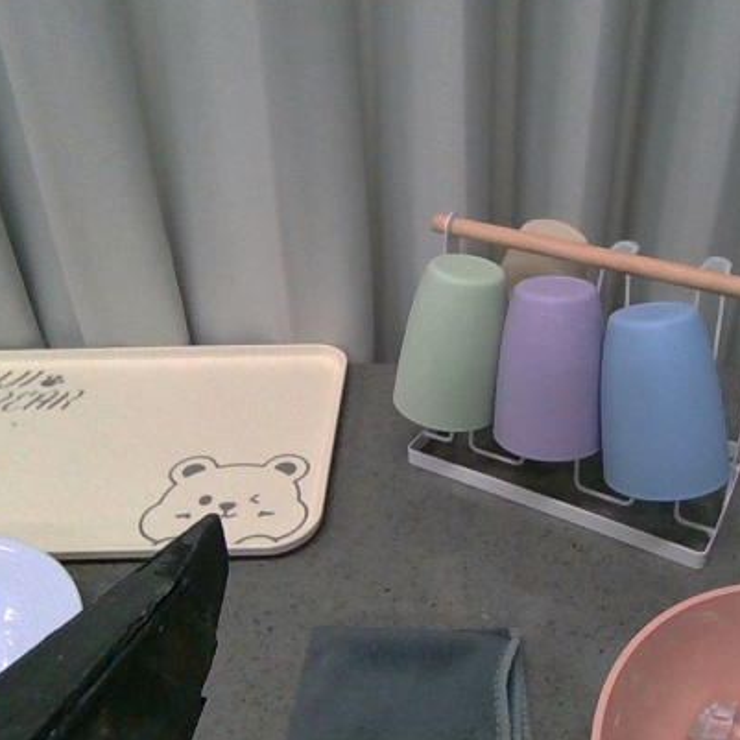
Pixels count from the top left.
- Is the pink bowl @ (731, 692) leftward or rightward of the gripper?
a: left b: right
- b
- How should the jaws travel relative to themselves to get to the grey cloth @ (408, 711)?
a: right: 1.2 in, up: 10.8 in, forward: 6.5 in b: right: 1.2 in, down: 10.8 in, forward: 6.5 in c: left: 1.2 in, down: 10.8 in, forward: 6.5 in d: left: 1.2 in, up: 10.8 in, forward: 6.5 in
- c
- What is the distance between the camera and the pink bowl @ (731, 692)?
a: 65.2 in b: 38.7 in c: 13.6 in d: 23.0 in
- c
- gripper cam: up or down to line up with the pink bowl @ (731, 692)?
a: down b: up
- a
